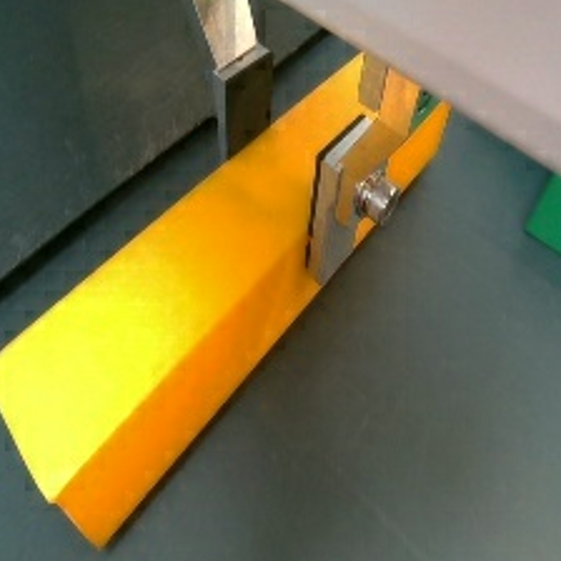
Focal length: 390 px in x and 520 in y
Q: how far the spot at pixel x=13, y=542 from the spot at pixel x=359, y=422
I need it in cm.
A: 11.9cm
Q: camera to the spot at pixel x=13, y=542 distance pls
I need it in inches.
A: 4.7in
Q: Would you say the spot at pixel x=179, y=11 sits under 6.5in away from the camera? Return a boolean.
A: False
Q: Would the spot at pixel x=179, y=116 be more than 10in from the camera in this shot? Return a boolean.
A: False
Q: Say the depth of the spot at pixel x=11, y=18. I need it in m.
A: 0.163m
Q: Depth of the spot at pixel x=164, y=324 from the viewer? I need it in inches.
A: 4.2in
